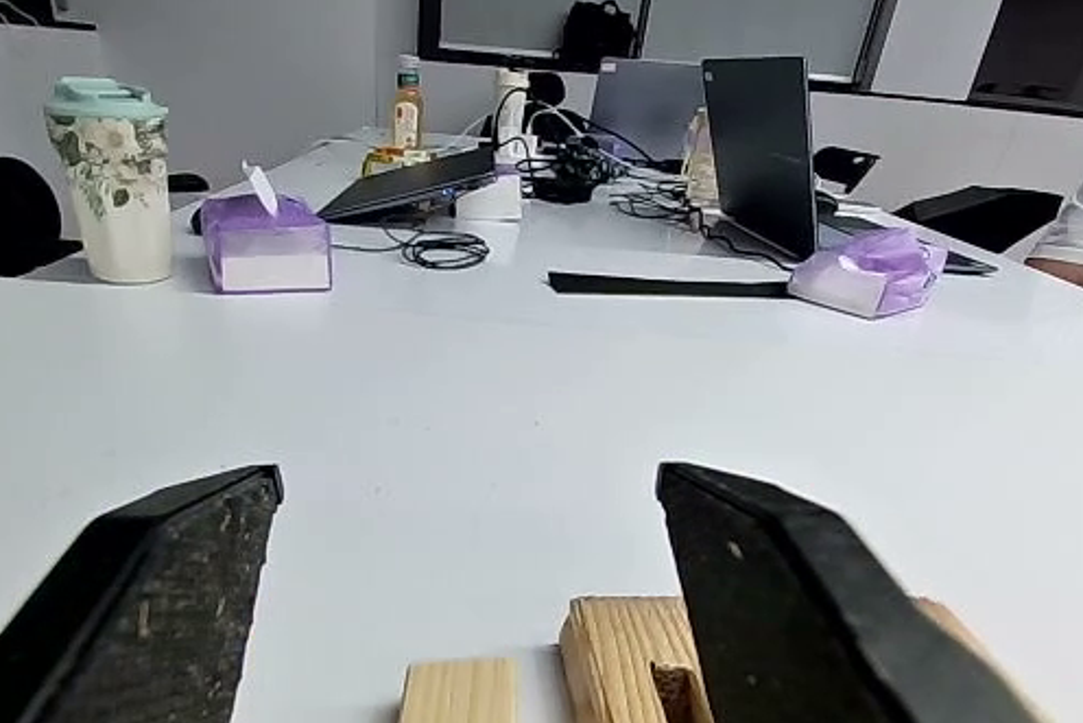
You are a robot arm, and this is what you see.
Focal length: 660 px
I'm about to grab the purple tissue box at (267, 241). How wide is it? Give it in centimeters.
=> 7.2 centimeters.
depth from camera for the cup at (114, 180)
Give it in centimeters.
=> 52.5 centimeters.
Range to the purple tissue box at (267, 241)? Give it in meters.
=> 0.563 meters.
